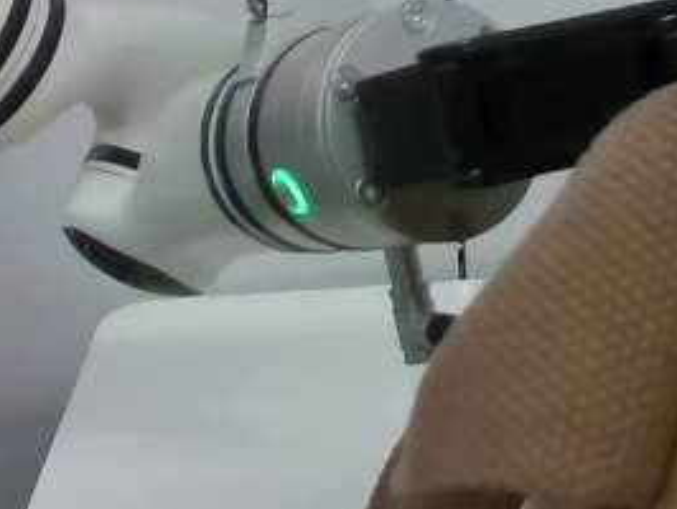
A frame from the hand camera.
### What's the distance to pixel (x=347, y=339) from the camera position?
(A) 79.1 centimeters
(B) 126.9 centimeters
A

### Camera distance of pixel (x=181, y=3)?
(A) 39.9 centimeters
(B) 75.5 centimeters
B

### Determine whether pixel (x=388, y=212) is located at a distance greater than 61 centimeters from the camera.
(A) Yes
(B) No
B

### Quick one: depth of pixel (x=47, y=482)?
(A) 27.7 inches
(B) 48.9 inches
A

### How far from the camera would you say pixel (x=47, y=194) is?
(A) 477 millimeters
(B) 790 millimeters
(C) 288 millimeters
B

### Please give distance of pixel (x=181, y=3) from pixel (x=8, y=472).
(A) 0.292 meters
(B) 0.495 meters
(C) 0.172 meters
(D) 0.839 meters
A

